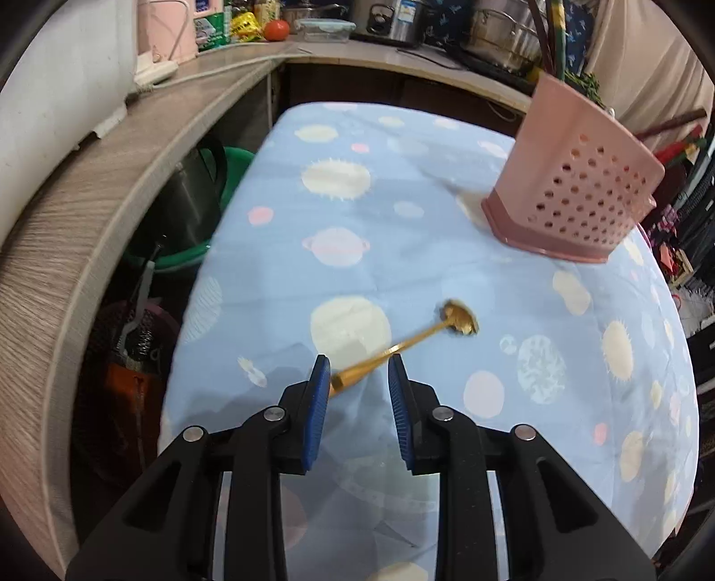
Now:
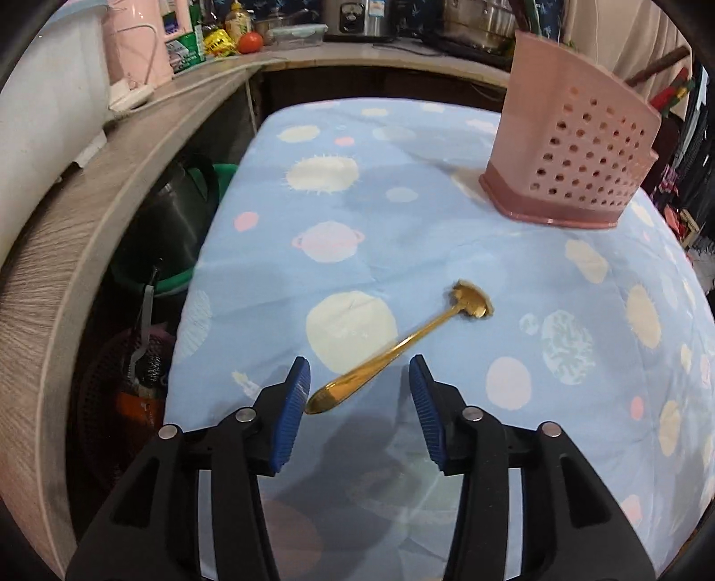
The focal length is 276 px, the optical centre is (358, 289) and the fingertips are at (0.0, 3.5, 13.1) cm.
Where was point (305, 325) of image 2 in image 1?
[309, 323]
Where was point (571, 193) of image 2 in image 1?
[566, 229]
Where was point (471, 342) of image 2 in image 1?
[455, 354]
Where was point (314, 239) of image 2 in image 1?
[324, 243]
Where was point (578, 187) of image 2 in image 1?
[573, 223]
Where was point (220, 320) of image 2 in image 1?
[229, 307]
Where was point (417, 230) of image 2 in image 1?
[418, 246]
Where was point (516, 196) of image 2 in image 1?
[514, 225]
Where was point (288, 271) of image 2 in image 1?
[297, 270]
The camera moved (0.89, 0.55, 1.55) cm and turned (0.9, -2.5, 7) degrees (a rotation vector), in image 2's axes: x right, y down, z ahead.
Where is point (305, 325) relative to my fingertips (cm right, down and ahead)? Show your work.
Same point in image 1: (309, 323)
Lens distortion: small
Corrected for the turn = (309, 323) rotated by (-0.9, 2.5, -7) degrees = (326, 332)
Parallax in x = 326 − 305 = 21 px
Pixels from centre = 326 − 358 = -32 px
Depth = (focal length × move right − pixels from centre × move ahead) ÷ parallax = (276 × 0.89 − (-32) × 1.55) ÷ 21 = (245.64 − (-49.6)) ÷ 21 = 295.24 ÷ 21 = 14.1 cm
Right of the camera = (x − centre x) × depth ÷ focal length = (305 − 358) × 14.1 ÷ 276 = -2.7 cm
Down from the camera = (y − centre y) × depth ÷ focal length = (325 − 289) × 14.1 ÷ 276 = 1.8 cm
From the fingertips = (right, down, depth) − fingertips = (-2.7, 1.8, 14.1) − (0.0, 3.5, 13.1) = (-2.7, -1.7, 1.0) cm
Between the fingers? maybe
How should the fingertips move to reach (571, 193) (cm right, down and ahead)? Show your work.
Same point in image 1: (566, 229)
Lens distortion: too large to triangulate
Depth by eye ≈ 16.7 cm
Right of the camera ≈ 17.6 cm
Down from the camera ≈ -8.0 cm
From the fingertips = (right, down, depth) − fingertips = (17.6, -8.0, 16.7) − (0.0, 3.5, 13.1) = (17.6, -11.5, 3.6) cm
Between the fingers? no
